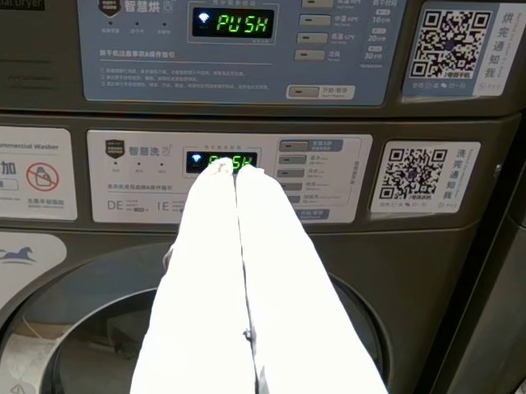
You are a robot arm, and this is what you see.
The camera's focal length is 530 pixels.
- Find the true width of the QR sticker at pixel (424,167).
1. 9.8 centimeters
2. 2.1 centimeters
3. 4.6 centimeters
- 1. 9.8 centimeters
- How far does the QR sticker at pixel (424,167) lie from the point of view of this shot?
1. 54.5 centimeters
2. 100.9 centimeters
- 1. 54.5 centimeters
